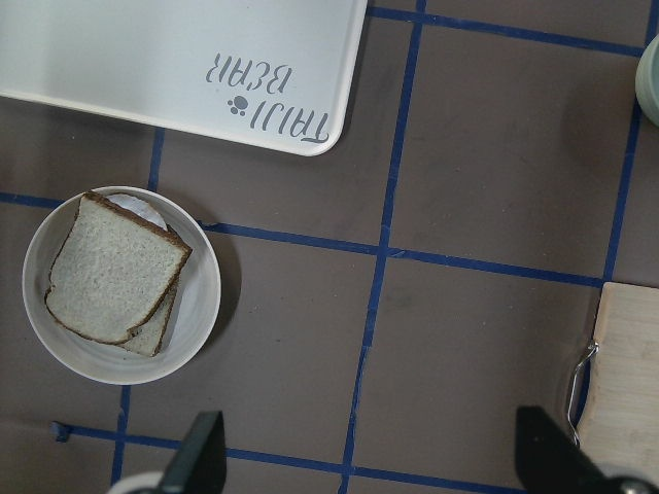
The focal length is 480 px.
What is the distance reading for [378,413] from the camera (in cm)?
51.0

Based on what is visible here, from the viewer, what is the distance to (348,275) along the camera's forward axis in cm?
49.9

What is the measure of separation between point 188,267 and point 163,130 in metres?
0.14

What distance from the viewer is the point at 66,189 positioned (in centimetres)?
49.5

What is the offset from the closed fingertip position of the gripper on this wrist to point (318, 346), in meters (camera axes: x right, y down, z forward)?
(-0.025, 0.047, 0.345)

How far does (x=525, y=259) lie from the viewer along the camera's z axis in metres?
0.50

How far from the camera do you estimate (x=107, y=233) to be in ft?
1.47

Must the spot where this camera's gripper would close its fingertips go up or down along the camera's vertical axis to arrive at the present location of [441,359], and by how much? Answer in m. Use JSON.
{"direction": "down", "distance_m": 0.061}

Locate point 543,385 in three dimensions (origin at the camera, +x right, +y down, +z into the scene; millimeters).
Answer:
(224, 147, 507)

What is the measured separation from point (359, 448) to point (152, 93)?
0.43m

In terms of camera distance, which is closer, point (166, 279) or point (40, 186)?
point (166, 279)

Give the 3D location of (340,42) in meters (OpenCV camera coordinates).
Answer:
(0.009, -0.205, 0.480)

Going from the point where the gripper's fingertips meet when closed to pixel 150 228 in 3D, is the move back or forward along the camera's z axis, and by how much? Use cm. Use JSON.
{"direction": "forward", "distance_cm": 28.7}

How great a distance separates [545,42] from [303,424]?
46.7cm

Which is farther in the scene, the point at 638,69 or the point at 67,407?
the point at 67,407

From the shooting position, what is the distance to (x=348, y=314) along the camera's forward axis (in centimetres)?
50.3

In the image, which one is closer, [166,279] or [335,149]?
[166,279]

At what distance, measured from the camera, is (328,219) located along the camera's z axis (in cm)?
49.5

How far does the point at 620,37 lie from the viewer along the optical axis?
48.1cm

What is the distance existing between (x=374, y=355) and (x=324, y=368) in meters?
0.05

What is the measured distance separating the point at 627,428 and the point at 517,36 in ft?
1.36

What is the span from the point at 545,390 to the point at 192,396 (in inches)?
14.78

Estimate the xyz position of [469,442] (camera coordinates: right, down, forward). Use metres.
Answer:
(0.147, 0.209, 0.512)

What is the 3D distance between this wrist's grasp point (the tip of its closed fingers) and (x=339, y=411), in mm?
369

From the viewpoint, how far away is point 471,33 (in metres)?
0.48
